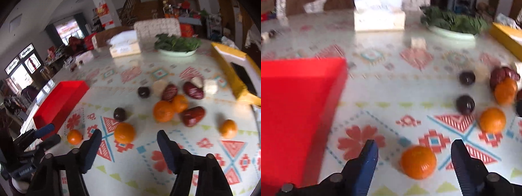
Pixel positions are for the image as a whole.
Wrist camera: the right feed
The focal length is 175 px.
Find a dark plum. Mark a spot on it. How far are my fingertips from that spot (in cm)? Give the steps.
Where the fingertips would meet: at (414, 143), depth ≈ 13.1 cm
Dark plum: at (465, 104), depth ≈ 22.8 cm
Ahead = object depth − fingertip depth = 22.8 − 13.1 = 9.7 cm
Right of the fingertips ≈ 6.9 cm
Down from the fingertips ≈ -2.6 cm
Total distance = √(ahead² + right² + down²) = √(9.7² + 6.9² + (-2.6)²) = 12.2 cm
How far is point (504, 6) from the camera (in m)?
2.534
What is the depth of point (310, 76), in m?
0.261
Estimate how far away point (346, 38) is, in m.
0.399
